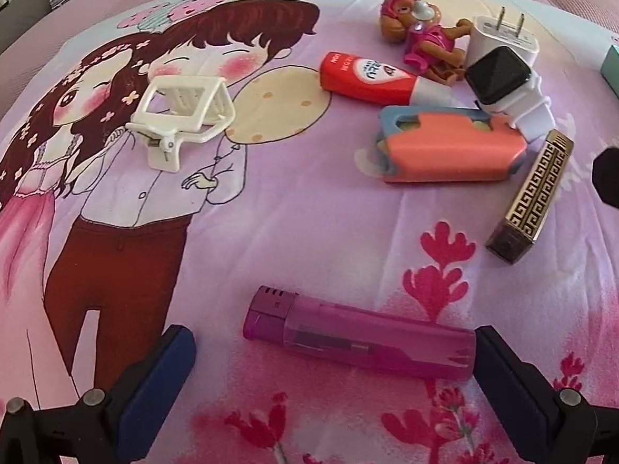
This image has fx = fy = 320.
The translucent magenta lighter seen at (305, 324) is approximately 1.9 cm in width.
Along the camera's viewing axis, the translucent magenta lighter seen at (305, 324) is 10.5 cm out.
